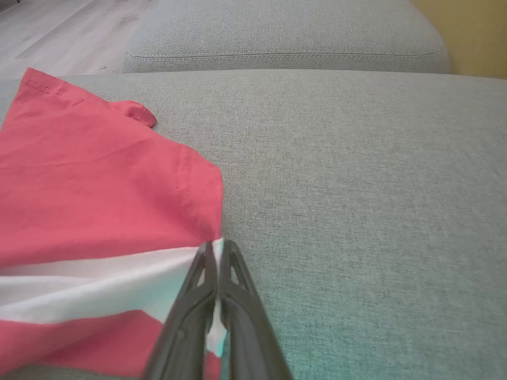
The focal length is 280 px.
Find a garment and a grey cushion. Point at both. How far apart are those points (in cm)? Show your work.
Garment: at (25, 242), depth: about 12.9 cm
Grey cushion: at (200, 34), depth: about 44.5 cm
Difference in the image plane: about 32.4 cm
Depth difference = 44.5 - 12.9 = 31.6 cm
Straight-line distance = sqrt(difference in the image plane^2 + depth difference^2) = sqrt(32.4^2 + 31.6^2) = 45.3 cm
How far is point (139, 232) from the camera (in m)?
0.129
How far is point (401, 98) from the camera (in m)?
0.243
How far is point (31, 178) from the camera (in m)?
0.152
